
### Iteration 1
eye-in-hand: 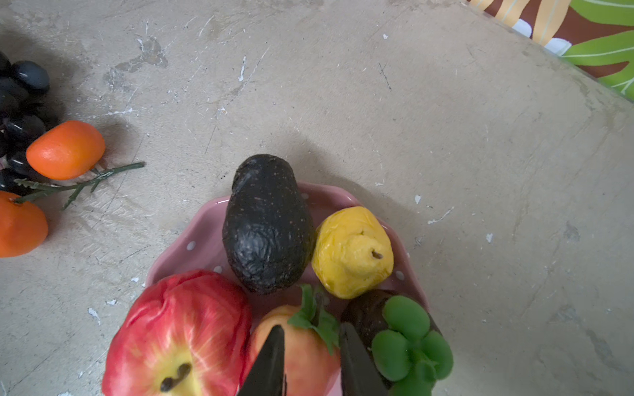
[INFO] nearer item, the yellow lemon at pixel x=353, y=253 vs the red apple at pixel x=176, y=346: red apple
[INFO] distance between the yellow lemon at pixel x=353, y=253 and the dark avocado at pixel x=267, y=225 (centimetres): 5.0
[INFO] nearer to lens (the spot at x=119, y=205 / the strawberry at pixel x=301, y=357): strawberry at pixel x=301, y=357

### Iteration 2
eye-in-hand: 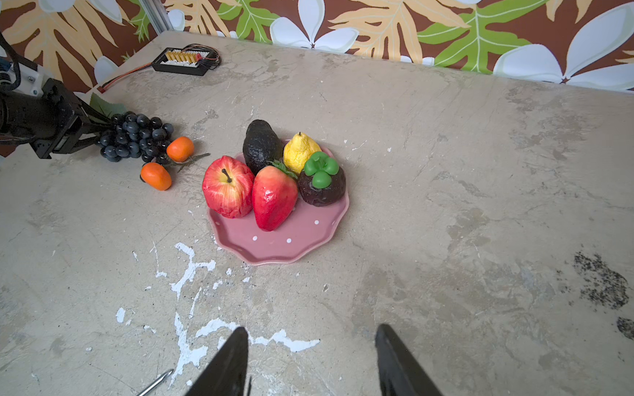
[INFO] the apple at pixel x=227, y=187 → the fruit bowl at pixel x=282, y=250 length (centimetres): 9.9
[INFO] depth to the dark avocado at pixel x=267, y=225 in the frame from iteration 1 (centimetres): 13.4

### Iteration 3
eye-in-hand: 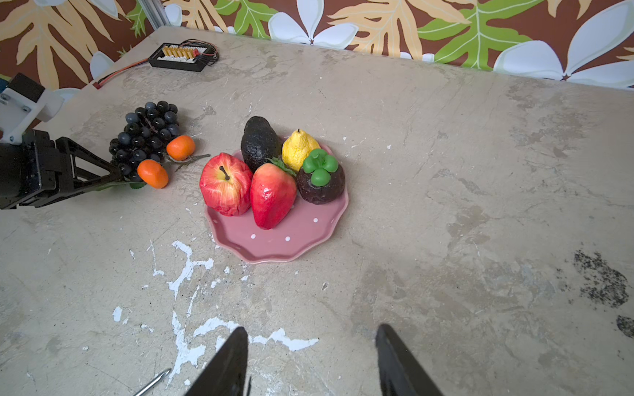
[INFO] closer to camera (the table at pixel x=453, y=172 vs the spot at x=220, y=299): spot at x=220, y=299

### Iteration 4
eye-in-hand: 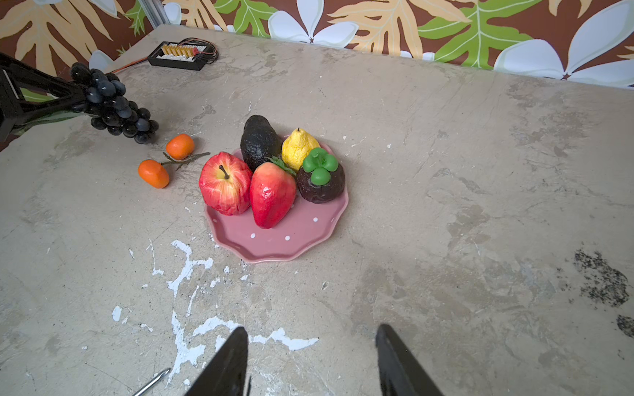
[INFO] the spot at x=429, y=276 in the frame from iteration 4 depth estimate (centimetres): 28.6
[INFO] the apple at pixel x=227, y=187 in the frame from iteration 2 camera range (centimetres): 29.0

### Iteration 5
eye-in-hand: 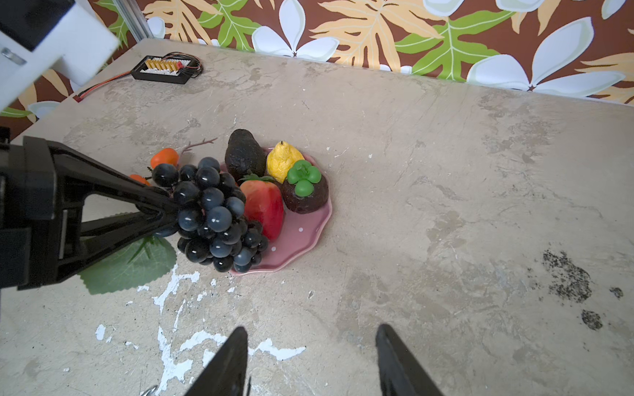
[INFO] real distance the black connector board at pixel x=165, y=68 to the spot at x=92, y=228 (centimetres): 53.2
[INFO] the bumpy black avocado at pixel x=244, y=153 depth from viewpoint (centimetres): 33.6
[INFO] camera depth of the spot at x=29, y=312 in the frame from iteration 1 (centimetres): 16.3
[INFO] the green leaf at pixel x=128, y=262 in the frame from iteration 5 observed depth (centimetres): 16.1
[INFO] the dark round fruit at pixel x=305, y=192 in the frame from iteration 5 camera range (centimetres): 29.7
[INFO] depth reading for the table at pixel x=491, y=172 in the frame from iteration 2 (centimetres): 35.6
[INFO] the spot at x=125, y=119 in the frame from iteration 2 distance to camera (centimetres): 40.7
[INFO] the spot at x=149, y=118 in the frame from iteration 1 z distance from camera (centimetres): 20.6
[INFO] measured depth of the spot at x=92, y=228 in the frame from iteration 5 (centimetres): 16.0
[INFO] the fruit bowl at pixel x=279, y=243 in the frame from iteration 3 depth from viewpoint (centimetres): 31.2
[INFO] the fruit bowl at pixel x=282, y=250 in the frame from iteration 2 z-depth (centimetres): 31.2
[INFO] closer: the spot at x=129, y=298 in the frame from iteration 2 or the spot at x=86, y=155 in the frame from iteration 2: spot at x=129, y=298 in the frame from iteration 2
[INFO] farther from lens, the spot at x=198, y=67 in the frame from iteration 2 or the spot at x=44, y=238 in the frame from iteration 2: spot at x=198, y=67 in the frame from iteration 2
